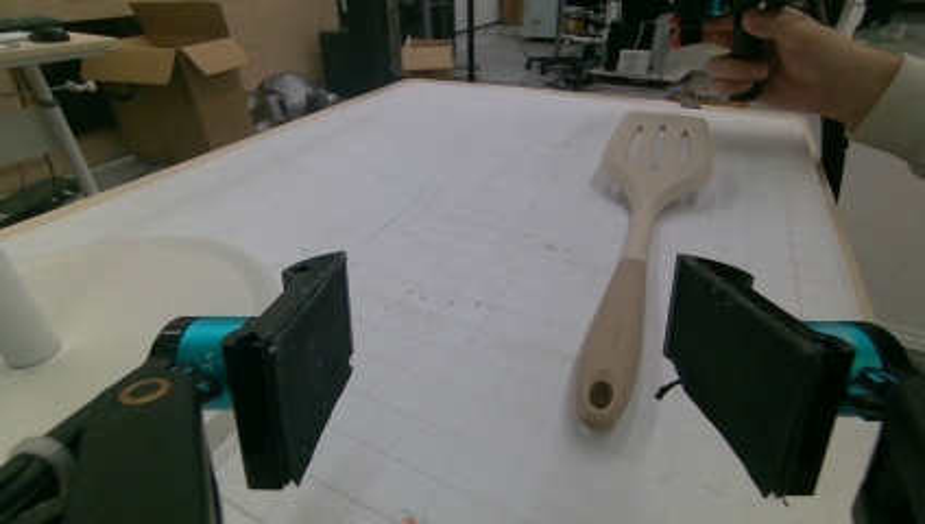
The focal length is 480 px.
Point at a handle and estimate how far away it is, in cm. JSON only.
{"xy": [611, 348], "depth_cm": 19.6}
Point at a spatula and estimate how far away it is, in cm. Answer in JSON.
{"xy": [666, 158], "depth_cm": 35.0}
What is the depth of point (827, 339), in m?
0.065
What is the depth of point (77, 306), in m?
0.240
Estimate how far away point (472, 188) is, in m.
0.375
